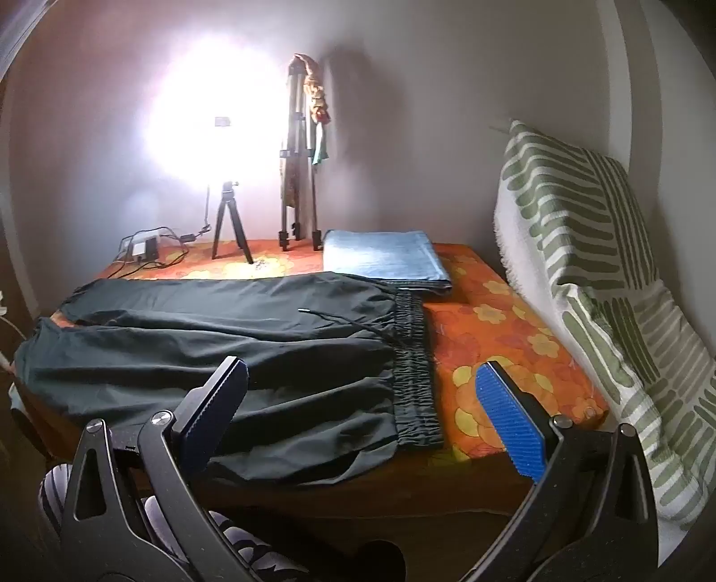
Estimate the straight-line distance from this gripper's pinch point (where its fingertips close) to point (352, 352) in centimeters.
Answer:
20.1

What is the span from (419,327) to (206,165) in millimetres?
668

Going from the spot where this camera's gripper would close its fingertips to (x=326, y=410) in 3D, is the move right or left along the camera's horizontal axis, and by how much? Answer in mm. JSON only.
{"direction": "left", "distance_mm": 33}

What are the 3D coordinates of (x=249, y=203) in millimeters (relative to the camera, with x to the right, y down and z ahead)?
(-302, -228, 700)

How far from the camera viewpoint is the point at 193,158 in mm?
600

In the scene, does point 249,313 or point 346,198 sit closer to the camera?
point 249,313

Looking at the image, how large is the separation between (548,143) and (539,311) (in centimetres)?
46.6

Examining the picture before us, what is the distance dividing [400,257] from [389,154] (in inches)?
11.84

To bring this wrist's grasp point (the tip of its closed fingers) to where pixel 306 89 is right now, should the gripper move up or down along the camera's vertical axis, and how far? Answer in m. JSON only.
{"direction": "up", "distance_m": 0.483}

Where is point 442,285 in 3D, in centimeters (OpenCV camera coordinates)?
(15.7, -0.1, 50.1)

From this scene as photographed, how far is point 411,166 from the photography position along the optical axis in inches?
27.27

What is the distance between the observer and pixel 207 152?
0.598m

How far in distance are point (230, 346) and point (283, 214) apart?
1.348 feet

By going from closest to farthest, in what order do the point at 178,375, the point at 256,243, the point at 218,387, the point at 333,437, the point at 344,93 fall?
the point at 218,387, the point at 333,437, the point at 178,375, the point at 344,93, the point at 256,243

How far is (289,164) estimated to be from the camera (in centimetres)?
60.8

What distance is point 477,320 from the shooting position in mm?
458

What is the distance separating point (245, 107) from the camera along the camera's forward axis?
1.833 feet

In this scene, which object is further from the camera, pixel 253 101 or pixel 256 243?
pixel 256 243

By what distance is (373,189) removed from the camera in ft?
2.361

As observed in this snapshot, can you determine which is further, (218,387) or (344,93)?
(344,93)

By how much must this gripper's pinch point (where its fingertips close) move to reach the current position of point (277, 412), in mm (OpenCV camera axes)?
(-82, 90, 117)

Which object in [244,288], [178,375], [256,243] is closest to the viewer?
[178,375]

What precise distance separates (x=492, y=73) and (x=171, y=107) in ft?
2.988

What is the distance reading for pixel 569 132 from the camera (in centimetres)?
61.5

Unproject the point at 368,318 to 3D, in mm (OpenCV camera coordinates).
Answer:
(16, 50, 425)

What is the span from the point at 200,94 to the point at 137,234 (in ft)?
1.485

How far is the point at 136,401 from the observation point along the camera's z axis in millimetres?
235
